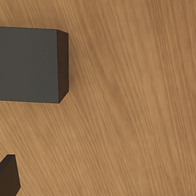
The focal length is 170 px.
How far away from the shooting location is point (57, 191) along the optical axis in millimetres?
284

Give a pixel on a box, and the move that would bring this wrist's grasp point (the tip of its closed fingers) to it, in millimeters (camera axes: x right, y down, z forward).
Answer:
(19, 64), offset (-90, -72, 81)

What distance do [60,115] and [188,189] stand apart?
0.236 meters

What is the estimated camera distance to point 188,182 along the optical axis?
27.1 cm

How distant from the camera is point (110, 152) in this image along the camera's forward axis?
25.9 cm

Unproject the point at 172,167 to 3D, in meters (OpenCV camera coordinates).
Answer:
(0.115, 0.108, 0.264)

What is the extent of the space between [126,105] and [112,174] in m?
0.116

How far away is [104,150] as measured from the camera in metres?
0.259

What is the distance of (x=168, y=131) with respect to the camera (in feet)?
0.808

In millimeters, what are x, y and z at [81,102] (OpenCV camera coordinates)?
(-23, 6, 238)

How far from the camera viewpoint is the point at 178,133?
0.808 ft

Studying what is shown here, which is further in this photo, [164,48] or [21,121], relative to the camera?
[21,121]

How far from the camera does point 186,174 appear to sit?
26.7 centimetres

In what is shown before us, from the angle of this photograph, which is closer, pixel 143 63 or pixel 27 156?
pixel 143 63

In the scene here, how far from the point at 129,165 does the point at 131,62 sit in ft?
0.513

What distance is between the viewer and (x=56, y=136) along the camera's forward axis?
25.5 cm

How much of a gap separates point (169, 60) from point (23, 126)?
0.726ft

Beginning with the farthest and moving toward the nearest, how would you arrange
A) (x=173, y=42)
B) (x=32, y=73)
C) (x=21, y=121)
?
(x=21, y=121) → (x=173, y=42) → (x=32, y=73)
